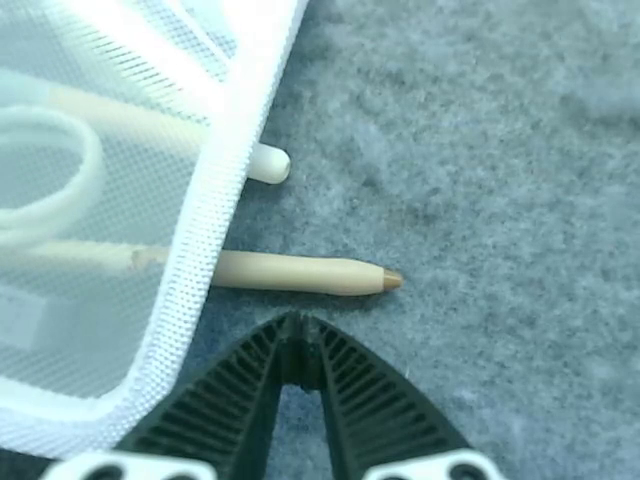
Q: Camera distance of the surface at (109,134)?
A: 14.1 centimetres
Q: Camera distance of the surface at (588,312)?
A: 13.7 centimetres
Q: Camera distance of the surface at (317,232)?
A: 14.2 centimetres
Q: Camera distance of the surface at (490,271)?
A: 13.9 centimetres
Q: Camera distance of the surface at (198,440)?
A: 8.2 centimetres
Q: Camera distance of the surface at (420,297)?
A: 13.8 centimetres
